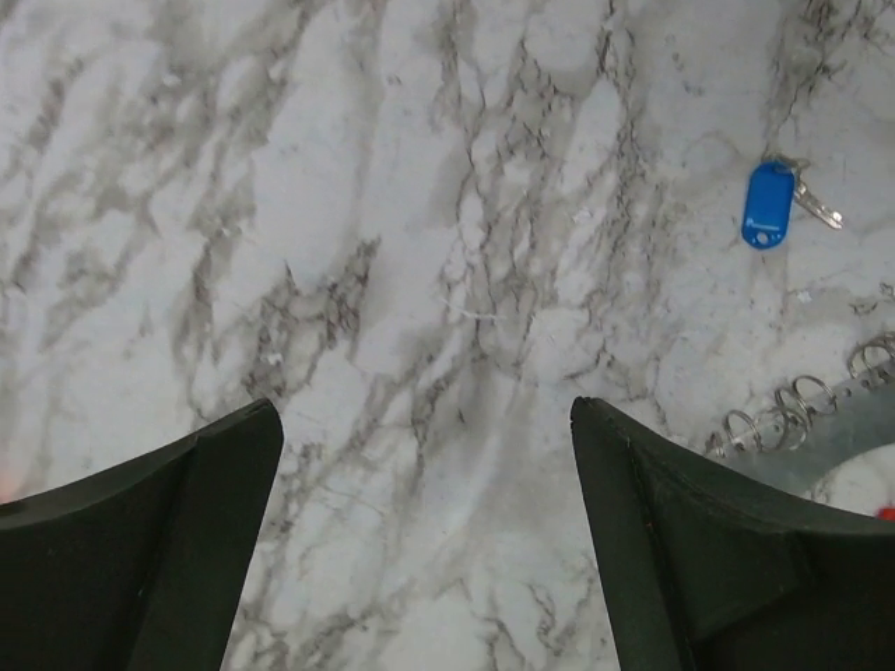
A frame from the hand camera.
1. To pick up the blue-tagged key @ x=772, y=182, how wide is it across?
approx. 0.023 m
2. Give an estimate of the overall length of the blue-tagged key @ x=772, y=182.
approx. 0.049 m
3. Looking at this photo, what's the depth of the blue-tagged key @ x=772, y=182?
approx. 0.291 m
